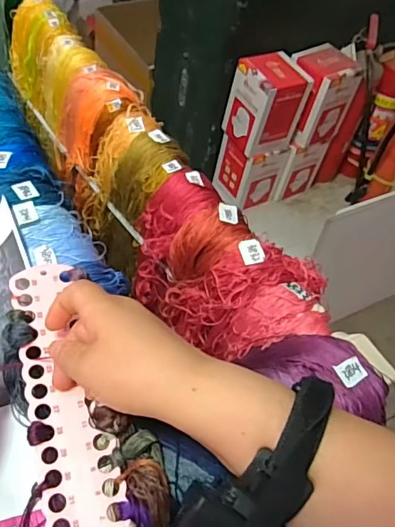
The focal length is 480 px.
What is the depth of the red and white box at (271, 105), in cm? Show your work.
Opposite edges: (266, 53), (266, 153)
Real size ≈ 27.0 cm
Size in pixels = 153 - 53 = 100 px
Depth = focal length × real size / size in pixels = 480 × 27.0 / 100 = 129.6 cm
